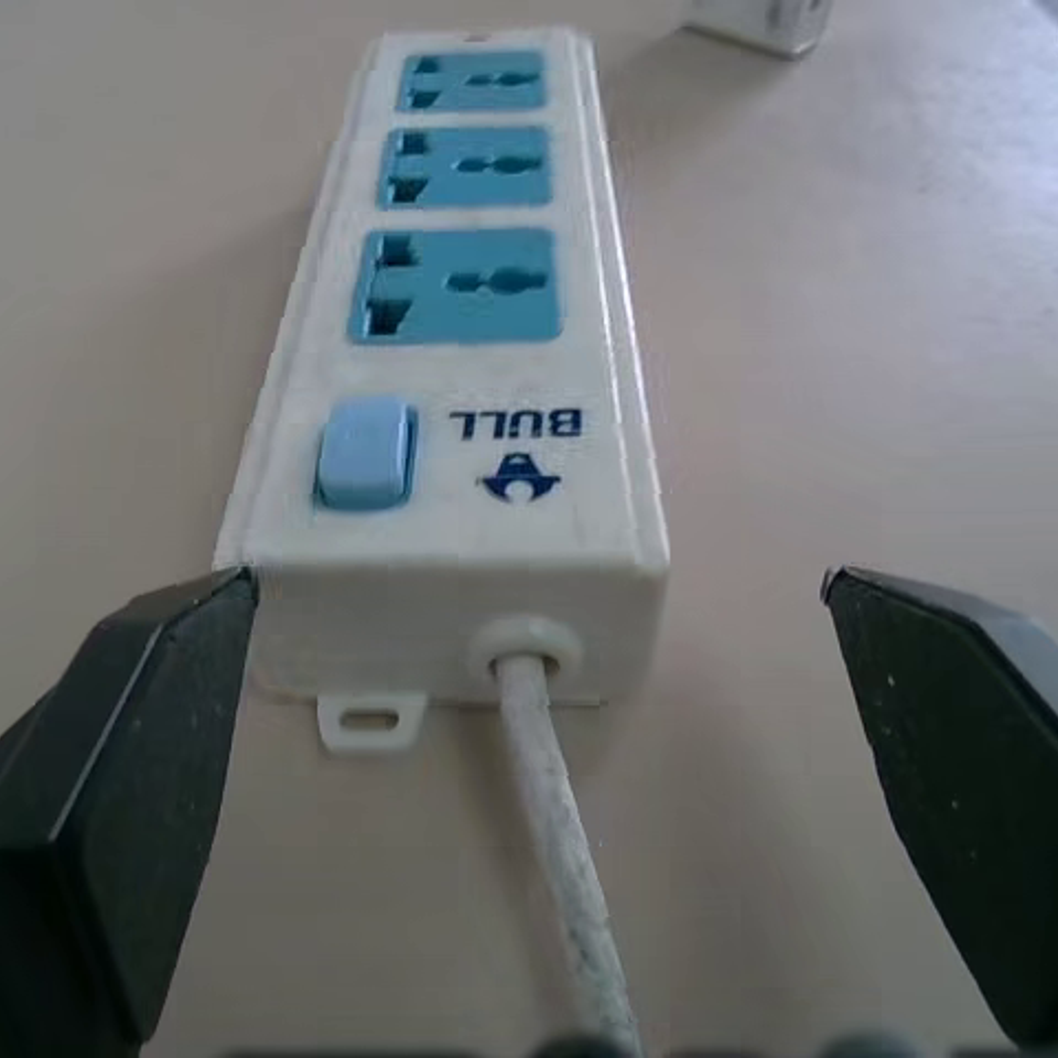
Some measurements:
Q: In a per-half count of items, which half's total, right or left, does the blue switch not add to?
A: right
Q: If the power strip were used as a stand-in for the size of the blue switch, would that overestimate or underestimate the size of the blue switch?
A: overestimate
